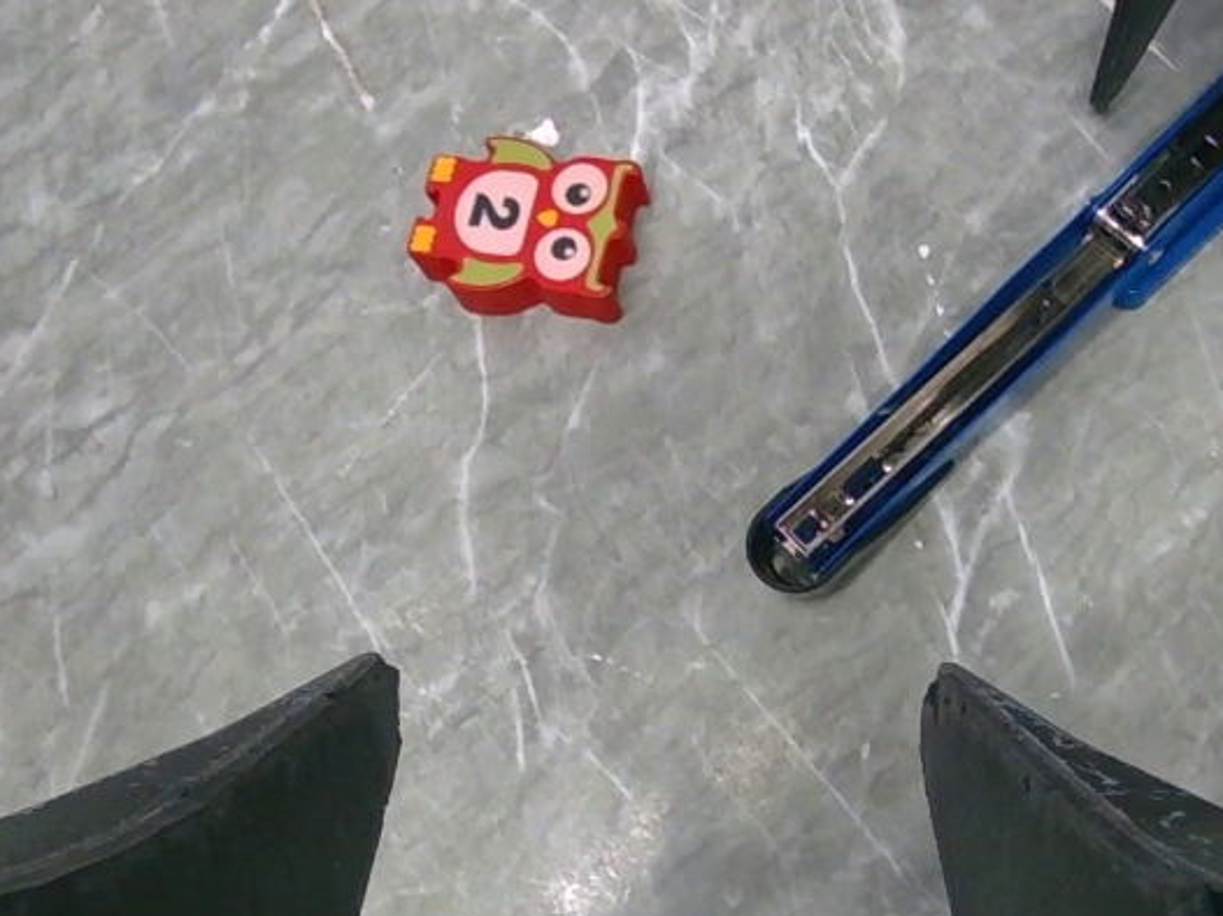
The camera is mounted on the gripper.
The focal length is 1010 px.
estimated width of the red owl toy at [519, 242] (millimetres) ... 67
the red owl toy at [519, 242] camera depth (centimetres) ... 31.6
